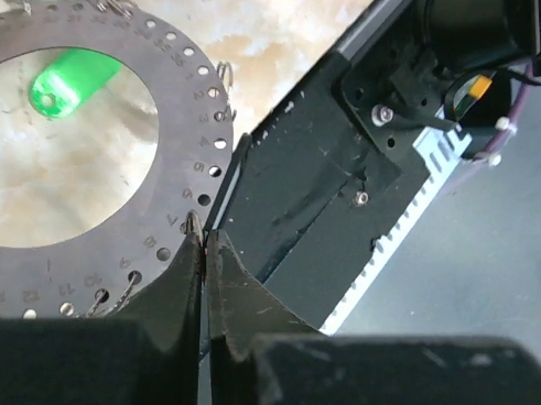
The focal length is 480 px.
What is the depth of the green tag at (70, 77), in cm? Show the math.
True size ≈ 2.1 cm
Edge pixels: (55, 60), (88, 98)
Size in the image = √((88 − 55)² + (98 − 60)²) = 50 px
Distance from the camera = focal length × true size / size in the image = 480 × 2.1 / 50 = 20.2 cm
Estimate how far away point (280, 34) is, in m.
0.274
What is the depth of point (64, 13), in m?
0.193
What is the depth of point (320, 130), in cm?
28.9
